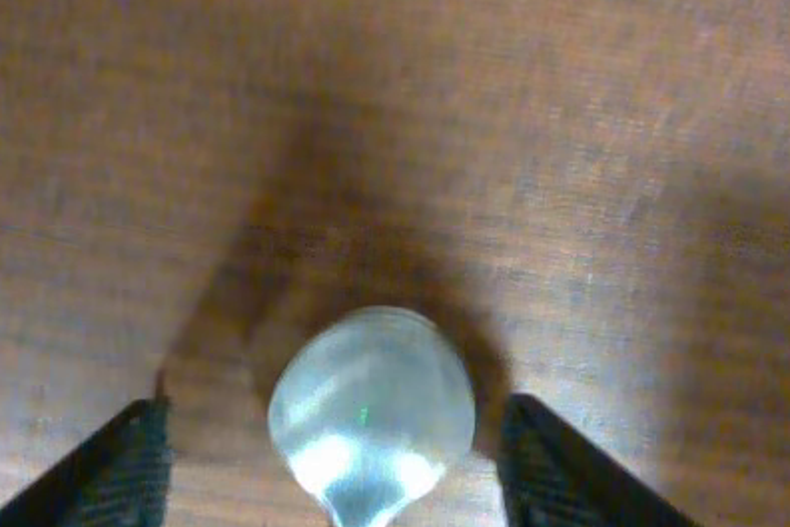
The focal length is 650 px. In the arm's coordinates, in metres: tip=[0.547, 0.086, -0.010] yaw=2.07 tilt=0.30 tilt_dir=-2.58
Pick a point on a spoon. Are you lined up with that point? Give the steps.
Spoon: pixel (370, 414)
Where the gripper would land: (333, 431)
Error right in the picture: about 0.006 m
Error up in the picture: about 0.006 m
Picture right, in the arm's axes = (cos(yaw), sin(yaw)) = (cos(2.07), sin(2.07)) = (-0.479, 0.878)
Picture up, in the arm's axes = (-sin(yaw), cos(yaw)) = (-0.878, -0.479)
Move = error right * picture right + error up * picture up = 0.006 * (-0.479, 0.878) + 0.006 * (-0.878, -0.479) = (-0.008, 0.002) m
Goal = tip + move = (0.547, 0.086) + (-0.008, 0.002) = (0.539, 0.088) m
Distance to move = sqrt((-0.008)^2 + 0.002^2) = 0.008 m
Lined up (within 0.02 m)? 0.008 < 0.02, so yes
